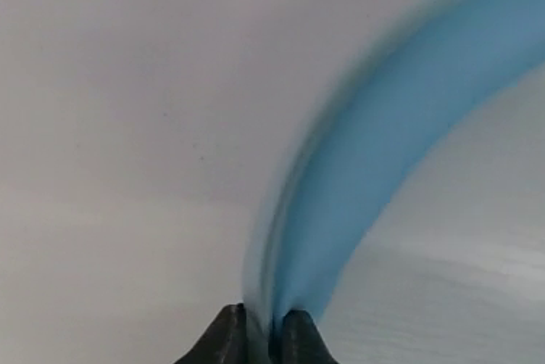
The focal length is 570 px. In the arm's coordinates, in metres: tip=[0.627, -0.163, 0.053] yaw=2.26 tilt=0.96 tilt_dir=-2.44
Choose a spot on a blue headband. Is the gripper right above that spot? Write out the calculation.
Blue headband: at (431, 90)
Spot straight below the gripper: (272, 316)
Offset right in the image ≈ 0.049 m
Offset up in the image ≈ 0.069 m
Image right, in the arm's axes = (cos(yaw), sin(yaw)) = (cos(2.26), sin(2.26)) = (-0.636, 0.772)
Image up, in the arm's axes = (-sin(yaw), cos(yaw)) = (-0.772, -0.636)
Move = offset right × image right + offset up × image up = 0.049 × (-0.636, 0.772) + 0.069 × (-0.772, -0.636) = (-0.084, -0.006) m
Target = tip + move = (0.627, -0.163) + (-0.084, -0.006) = (0.543, -0.169) m
Distance to move = √((-0.084)² + (-0.006)²) = 0.084 m
Lined up (within 0.02 m)? 0.084 ≥ 0.02, so no
